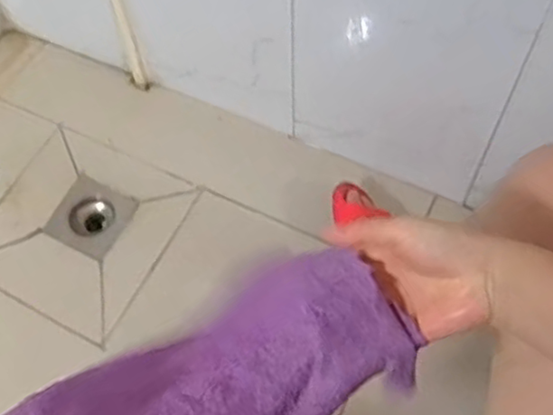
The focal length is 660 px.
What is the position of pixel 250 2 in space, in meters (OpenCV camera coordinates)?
(-0.039, -0.302, 0.953)

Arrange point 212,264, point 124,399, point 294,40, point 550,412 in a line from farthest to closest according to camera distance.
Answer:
point 212,264
point 294,40
point 550,412
point 124,399

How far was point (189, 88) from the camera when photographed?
1223mm

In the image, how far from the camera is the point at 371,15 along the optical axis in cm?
84.6

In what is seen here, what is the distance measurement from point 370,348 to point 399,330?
26mm

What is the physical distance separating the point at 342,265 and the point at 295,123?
0.68 meters

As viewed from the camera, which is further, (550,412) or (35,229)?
(35,229)

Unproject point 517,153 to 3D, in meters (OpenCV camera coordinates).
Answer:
(0.342, -0.079, 0.959)

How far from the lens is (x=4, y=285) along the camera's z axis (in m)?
1.08

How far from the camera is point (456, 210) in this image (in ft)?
3.79

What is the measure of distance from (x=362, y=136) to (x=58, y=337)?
0.58 m

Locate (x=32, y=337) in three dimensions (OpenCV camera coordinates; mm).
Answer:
(-379, 200, 1026)

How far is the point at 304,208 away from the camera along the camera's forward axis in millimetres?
1126

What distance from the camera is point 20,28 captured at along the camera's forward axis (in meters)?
1.35

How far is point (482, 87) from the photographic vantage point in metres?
0.89

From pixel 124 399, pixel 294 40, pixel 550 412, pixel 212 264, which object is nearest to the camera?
pixel 124 399

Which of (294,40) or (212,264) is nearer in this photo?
(294,40)

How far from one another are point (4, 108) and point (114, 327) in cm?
52.6

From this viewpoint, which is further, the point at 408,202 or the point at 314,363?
the point at 408,202

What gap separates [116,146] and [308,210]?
38.5 cm

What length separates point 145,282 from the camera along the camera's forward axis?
3.563 ft

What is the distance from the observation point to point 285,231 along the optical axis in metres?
1.11

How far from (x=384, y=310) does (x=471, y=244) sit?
0.267 feet
